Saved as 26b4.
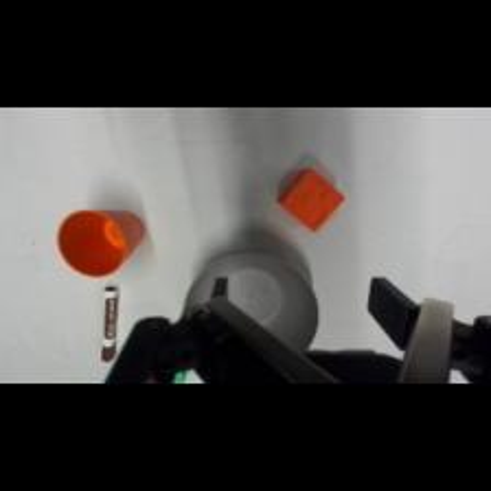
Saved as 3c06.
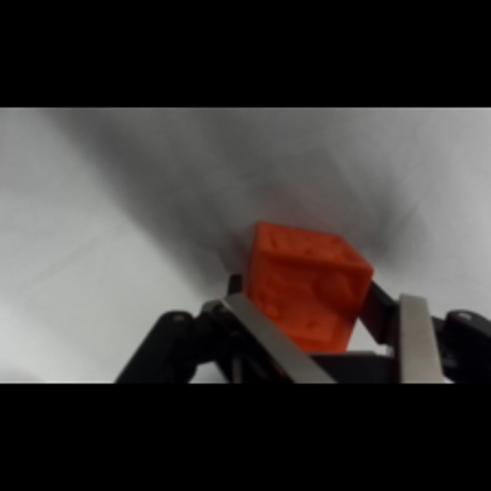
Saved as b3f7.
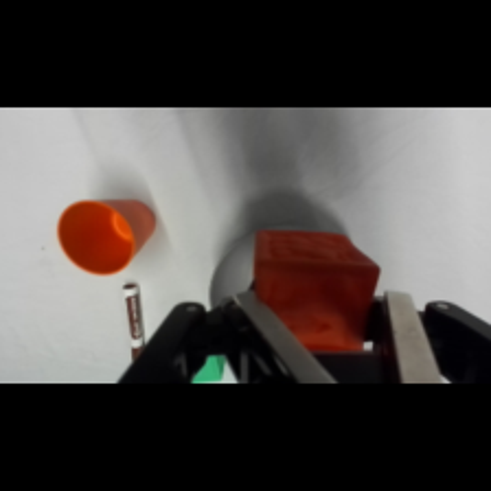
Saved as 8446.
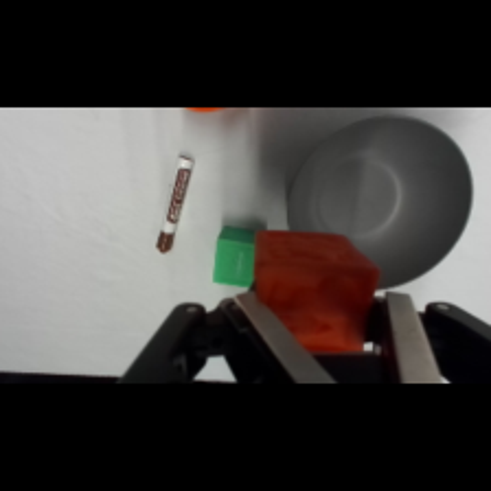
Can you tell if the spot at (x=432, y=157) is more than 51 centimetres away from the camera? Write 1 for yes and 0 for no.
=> 0
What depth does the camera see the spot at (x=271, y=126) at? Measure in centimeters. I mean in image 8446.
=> 29.7
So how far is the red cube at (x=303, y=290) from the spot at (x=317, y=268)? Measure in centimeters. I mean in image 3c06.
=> 1.2
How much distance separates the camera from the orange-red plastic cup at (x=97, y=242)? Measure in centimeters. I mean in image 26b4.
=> 36.0
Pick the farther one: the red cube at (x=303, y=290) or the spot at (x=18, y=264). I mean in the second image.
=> spot at (x=18, y=264)
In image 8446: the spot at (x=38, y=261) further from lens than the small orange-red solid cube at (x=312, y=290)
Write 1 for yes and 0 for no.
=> 1
